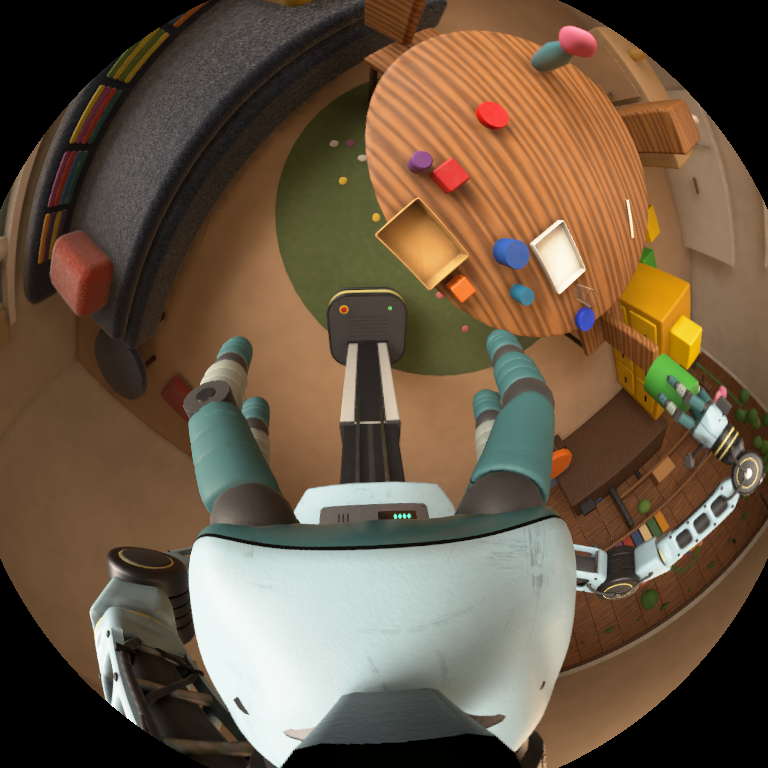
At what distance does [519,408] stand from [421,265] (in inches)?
28.72

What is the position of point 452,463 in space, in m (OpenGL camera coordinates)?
(0.721, -0.837, -2.523)

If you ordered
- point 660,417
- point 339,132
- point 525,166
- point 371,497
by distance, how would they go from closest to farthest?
point 371,497 → point 525,166 → point 339,132 → point 660,417

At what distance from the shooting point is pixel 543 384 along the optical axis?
0.07 meters

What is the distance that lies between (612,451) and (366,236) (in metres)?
3.15

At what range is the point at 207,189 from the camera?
78.1 centimetres

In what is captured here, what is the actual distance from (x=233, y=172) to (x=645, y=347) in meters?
2.35

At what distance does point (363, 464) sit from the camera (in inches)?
28.52

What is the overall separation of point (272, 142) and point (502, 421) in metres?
1.76

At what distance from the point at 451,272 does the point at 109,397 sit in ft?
11.59

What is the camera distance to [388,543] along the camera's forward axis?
3.1cm

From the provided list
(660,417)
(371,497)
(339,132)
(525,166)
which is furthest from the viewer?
(660,417)

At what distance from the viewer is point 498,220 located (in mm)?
616

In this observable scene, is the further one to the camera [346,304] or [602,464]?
[602,464]

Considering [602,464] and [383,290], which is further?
[602,464]

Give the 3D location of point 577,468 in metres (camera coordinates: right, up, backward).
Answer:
(2.204, -0.963, -2.198)

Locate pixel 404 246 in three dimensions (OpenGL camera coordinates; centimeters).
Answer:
(5.9, 39.7, -65.9)

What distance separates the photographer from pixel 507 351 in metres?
0.10

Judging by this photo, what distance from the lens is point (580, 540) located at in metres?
2.09

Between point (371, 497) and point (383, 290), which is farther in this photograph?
point (383, 290)

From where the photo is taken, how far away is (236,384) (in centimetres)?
8.0

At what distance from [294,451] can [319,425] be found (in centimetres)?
45.5

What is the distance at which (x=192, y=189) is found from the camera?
0.70 m
